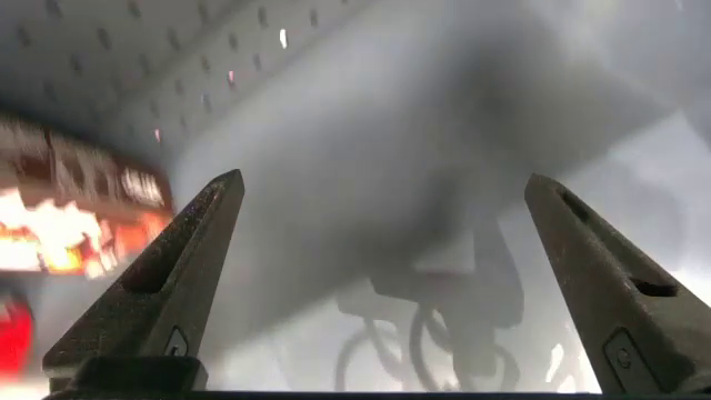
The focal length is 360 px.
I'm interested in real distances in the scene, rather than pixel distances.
Query: What's the spatial distance between the spot at <54, 235> and the spot at <167, 375>?
Result: Estimated: 22.3 cm.
Query: Camera-to-spot at <367, 79> range?
Result: Close to 23.4 cm.
Query: depth from camera for the spot at <39, 100>
Result: I'd say 21.3 cm.
Query: Depth of the spot at <326, 62> from the viewer?
Result: The spot at <326, 62> sits about 25.0 cm away.
Query: Please verify whether the lens is less than 11 cm from the spot at <257, 202>. Return a boolean.
Result: False
Query: The spot at <326, 62> from the spot at <180, 23>, distance?
Result: About 9.0 cm, straight-line.
